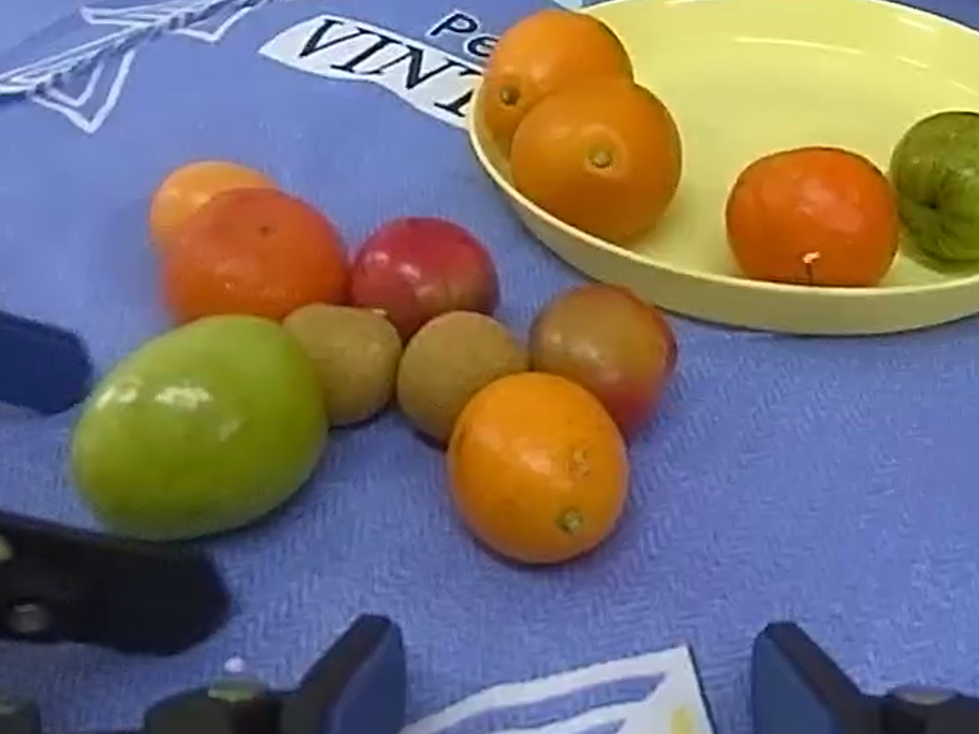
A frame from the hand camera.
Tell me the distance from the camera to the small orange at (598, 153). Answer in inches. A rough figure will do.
10 inches
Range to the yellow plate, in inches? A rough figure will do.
14 inches
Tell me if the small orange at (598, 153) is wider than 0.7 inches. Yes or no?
yes
